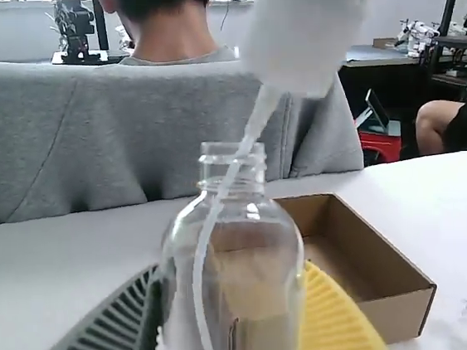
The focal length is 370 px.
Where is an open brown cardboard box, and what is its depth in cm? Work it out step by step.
Location: (363, 257)
Edge pixels: (301, 196), (424, 327)
Size in pixels = sqrt((424 - 301)^2 + (327 - 196)^2) = 180 px
Actual size ≈ 16.1 cm
Distance = focal length * actual size / size in pixels = 370 * 16.1 / 180 = 33.1 cm
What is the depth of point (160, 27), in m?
0.468
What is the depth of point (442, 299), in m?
0.321
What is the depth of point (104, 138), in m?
0.423
